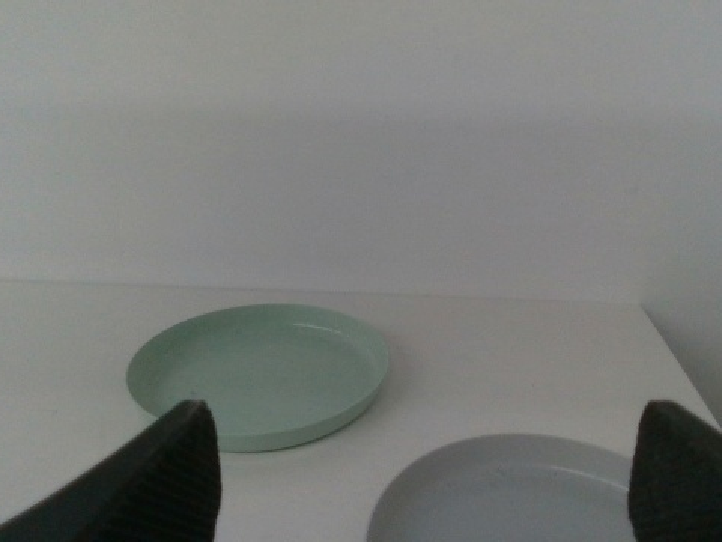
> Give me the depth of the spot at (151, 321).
61.2 centimetres
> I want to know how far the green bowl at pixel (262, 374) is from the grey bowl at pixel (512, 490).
21.6 centimetres
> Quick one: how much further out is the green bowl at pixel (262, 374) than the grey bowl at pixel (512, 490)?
12.7 centimetres
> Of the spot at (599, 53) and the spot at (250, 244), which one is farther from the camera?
The spot at (250, 244)
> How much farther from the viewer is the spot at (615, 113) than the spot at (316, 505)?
20.4 centimetres
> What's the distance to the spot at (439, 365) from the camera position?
55.0 centimetres
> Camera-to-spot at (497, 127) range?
60.9 centimetres
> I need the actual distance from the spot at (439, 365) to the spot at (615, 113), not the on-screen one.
27.4 centimetres
